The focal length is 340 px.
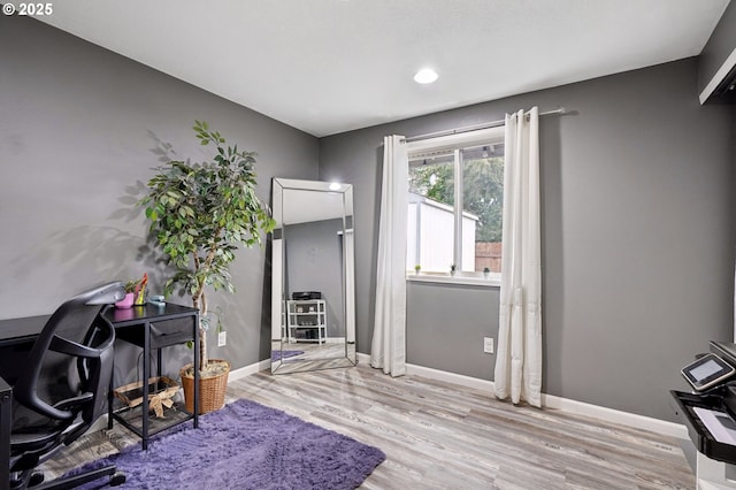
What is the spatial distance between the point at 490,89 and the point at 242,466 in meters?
3.11

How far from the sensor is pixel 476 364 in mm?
2980

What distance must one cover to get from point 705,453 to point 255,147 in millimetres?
3444

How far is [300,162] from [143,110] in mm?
1575

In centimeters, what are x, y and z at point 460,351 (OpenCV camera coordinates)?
(84, 96, 306)

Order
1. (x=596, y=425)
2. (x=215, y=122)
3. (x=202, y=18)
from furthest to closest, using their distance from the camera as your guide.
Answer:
(x=215, y=122)
(x=596, y=425)
(x=202, y=18)

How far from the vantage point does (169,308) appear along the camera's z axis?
7.51 ft

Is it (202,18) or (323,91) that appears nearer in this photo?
(202,18)

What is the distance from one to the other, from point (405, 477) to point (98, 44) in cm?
321

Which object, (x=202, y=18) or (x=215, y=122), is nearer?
(x=202, y=18)

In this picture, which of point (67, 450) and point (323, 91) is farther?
point (323, 91)

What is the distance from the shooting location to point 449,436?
2.21 meters

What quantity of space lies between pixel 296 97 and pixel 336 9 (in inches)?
46.3

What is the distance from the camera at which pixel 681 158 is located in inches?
88.0

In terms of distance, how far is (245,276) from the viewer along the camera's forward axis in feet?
10.4

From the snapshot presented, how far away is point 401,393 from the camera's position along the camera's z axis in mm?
2859

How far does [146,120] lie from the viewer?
8.01 ft

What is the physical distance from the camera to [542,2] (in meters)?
1.77

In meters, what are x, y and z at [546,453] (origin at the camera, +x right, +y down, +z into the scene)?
(1.07, 1.25, 2.03)

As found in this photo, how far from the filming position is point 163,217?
2348 millimetres

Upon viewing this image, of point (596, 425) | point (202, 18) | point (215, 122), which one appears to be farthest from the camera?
point (215, 122)

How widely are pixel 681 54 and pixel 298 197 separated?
313 cm

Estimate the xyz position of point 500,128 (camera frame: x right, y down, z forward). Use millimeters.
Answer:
(1134, -996, 2891)
